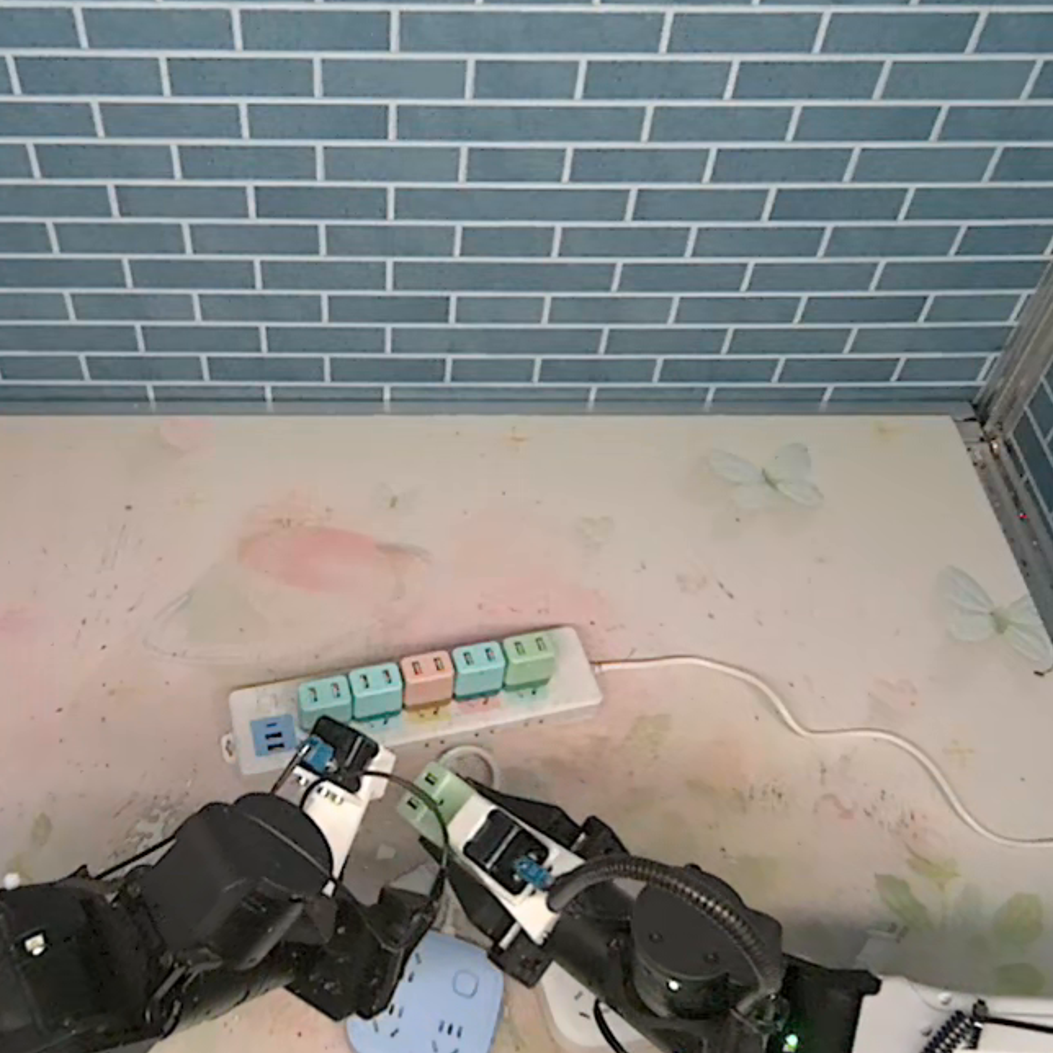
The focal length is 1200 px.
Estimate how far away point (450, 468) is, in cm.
120.5
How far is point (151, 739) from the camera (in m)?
1.005
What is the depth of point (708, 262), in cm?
113.8
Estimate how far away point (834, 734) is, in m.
1.003
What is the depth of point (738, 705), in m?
1.019
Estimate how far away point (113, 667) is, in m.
1.044
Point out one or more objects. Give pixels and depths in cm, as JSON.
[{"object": "green plug adapter", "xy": [528, 661], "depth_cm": 96.6}, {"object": "pink plug adapter", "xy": [427, 679], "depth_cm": 95.0}]
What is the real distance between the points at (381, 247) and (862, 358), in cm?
51.4
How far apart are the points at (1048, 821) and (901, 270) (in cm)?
51.4
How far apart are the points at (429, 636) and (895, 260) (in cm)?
56.9
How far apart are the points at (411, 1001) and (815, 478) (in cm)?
66.2
